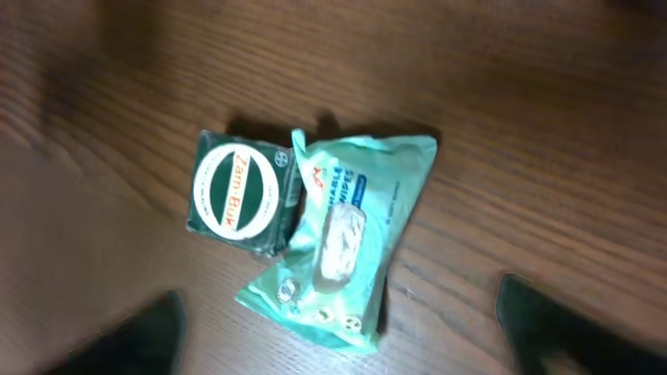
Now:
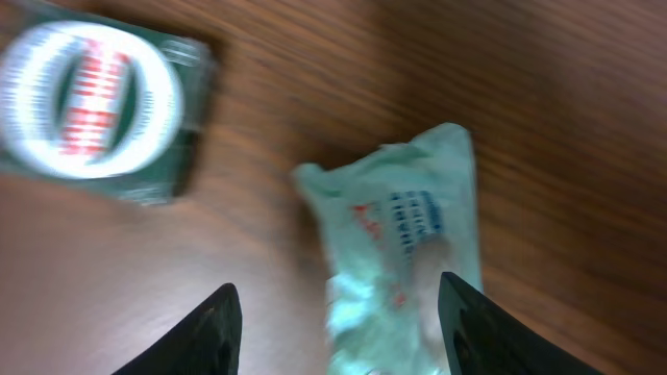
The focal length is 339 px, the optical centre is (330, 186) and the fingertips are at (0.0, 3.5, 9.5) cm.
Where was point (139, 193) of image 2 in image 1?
[258, 248]
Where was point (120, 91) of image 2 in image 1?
[243, 184]
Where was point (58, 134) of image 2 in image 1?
[224, 212]
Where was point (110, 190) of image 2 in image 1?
[245, 246]
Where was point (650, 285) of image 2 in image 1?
out of view
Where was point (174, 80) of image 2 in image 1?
[273, 176]
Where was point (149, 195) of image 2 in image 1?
[264, 249]
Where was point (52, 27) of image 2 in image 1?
[215, 149]
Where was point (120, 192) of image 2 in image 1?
[250, 247]
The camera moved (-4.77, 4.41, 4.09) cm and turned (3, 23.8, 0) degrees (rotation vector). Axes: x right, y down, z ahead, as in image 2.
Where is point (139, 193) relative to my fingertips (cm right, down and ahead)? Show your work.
In image 1: (258, 248)
Lens distortion: small
Corrected for the turn = (258, 248) rotated by (-3, -23.8, 0) degrees = (83, 282)
Parallax in y = 282 - 193 = 89 px
Pixels from centre = 282 - 186 = 96 px
Depth = (focal length * move down - pixels from centre * move ahead) / parallax = (339 * 4.41 - 96 * 4.09) / 89 = (1494.99 - 392.64) / 89 = 1102.35 / 89 = 12.4 cm
Right of the camera = (x - centre x) * depth / focal length = (139 - 330) * 12.4 / 339 = -7.0 cm
Down from the camera = (y - centre y) * depth / focal length = (193 - 186) * 12.4 / 339 = 0.3 cm
From the fingertips = (right, down, depth) - fingertips = (-7.0, 0.3, 12.4) - (0.0, 3.5, 9.5) = (-7.0, -3.2, 2.9) cm
Would closing now pinch that exact spot? no
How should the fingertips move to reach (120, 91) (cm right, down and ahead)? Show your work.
In image 1: (243, 184)
Lens distortion: small
Corrected for the turn = (243, 184) rotated by (-3, -23.8, 0) degrees = (63, 204)
Parallax in y = 204 - 91 = 113 px
Pixels from centre = 204 - 186 = 18 px
Depth = (focal length * move down - pixels from centre * move ahead) / parallax = (339 * 4.41 - 18 * 4.09) / 113 = (1494.99 - 73.62) / 113 = 1421.37 / 113 = 12.6 cm
Right of the camera = (x - centre x) * depth / focal length = (120 - 330) * 12.6 / 339 = -7.8 cm
Down from the camera = (y - centre y) * depth / focal length = (91 - 186) * 12.6 / 339 = -3.5 cm
From the fingertips = (right, down, depth) - fingertips = (-7.8, -3.5, 12.6) - (0.0, 3.5, 9.5) = (-7.8, -7.0, 3.1) cm
Would closing now pinch that exact spot? no
